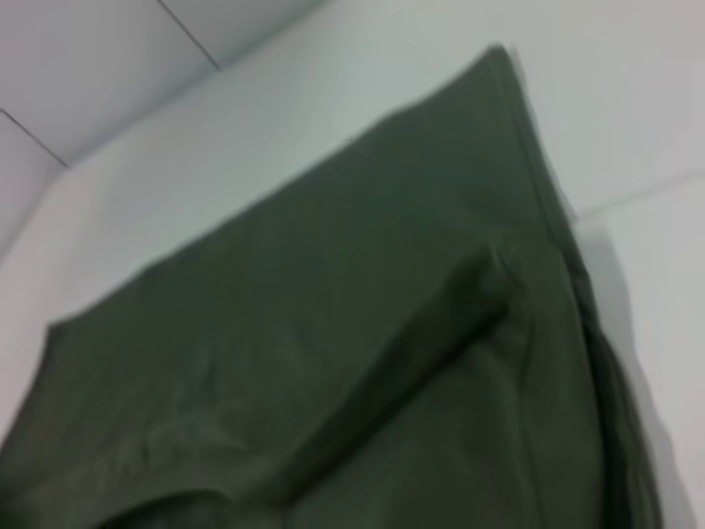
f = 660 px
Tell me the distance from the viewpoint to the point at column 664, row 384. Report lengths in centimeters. Roughly 27.0 centimeters.
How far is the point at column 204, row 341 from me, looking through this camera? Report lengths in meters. The depth is 0.507 meters.
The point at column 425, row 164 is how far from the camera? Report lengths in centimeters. It's about 47.6 centimeters away.
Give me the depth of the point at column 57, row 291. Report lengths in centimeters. Its depth is about 78.8 centimeters.
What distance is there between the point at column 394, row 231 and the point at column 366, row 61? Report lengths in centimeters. It comes to 29.0 centimeters.
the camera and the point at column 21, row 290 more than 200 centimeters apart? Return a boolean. false
